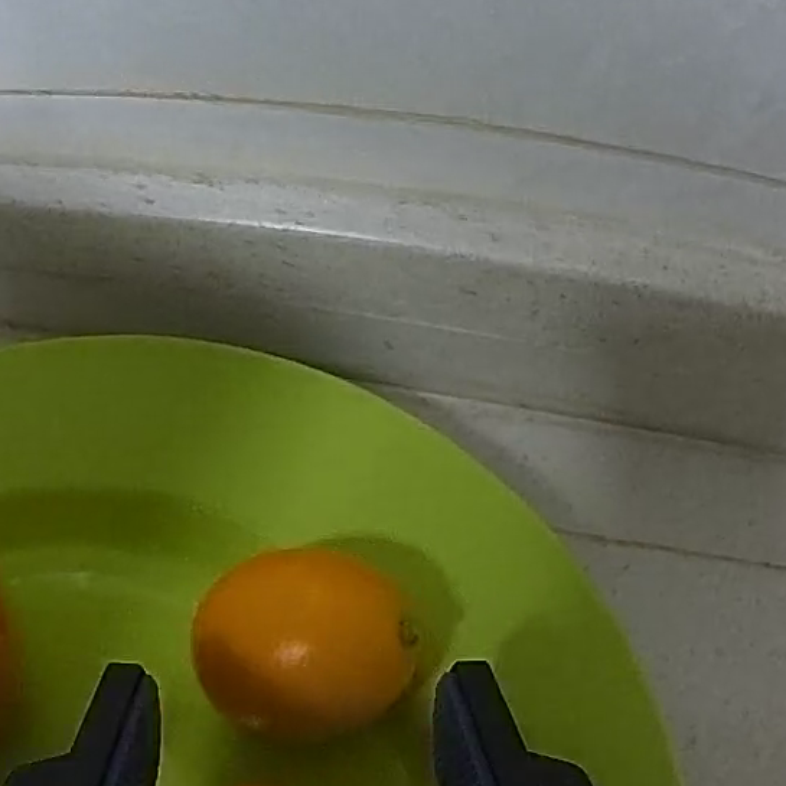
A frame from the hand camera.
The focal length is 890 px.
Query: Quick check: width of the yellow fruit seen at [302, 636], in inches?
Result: 1.4 inches.
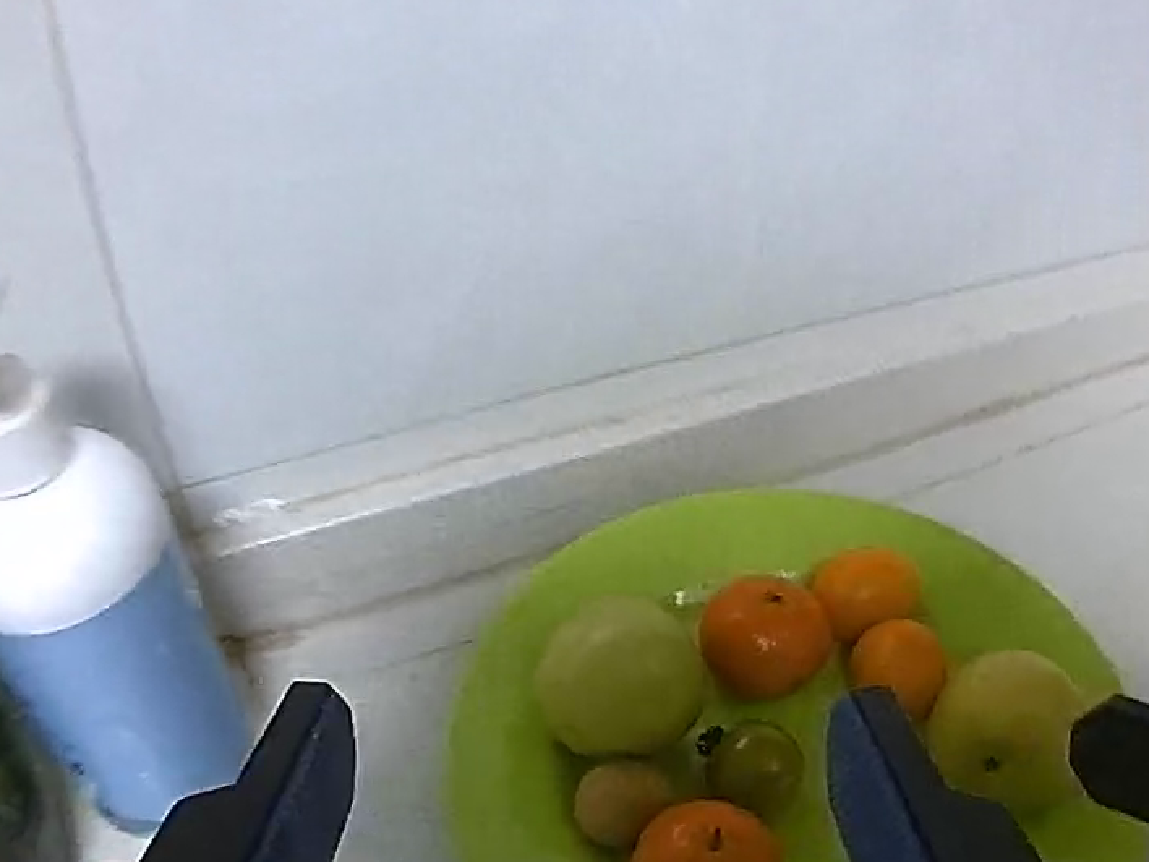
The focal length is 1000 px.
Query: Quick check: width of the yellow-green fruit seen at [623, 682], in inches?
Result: 2.0 inches.
